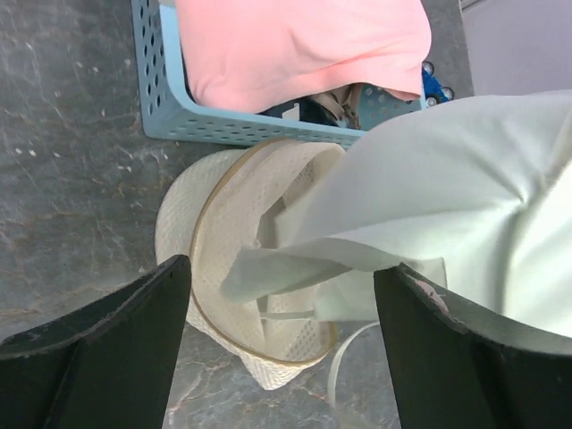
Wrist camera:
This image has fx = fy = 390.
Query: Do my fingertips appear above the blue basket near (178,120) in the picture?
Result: No.
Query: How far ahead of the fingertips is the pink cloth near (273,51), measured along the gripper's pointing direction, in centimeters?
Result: About 20.2 centimeters.
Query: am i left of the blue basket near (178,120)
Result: No.
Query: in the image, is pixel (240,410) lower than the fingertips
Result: Yes.
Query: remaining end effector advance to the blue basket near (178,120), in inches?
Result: About 5.1 inches.
